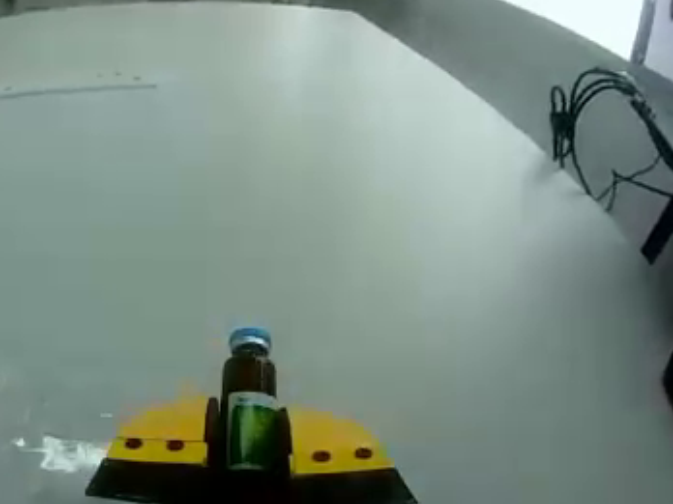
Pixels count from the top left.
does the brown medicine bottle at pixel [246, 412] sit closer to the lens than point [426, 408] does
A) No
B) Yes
B
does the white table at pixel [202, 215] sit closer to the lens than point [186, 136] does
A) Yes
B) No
A
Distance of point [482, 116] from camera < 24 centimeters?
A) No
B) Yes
A
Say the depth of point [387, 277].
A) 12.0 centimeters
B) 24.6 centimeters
B
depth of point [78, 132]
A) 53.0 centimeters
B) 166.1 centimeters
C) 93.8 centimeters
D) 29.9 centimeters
D
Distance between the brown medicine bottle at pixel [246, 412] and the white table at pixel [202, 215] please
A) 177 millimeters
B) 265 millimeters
A
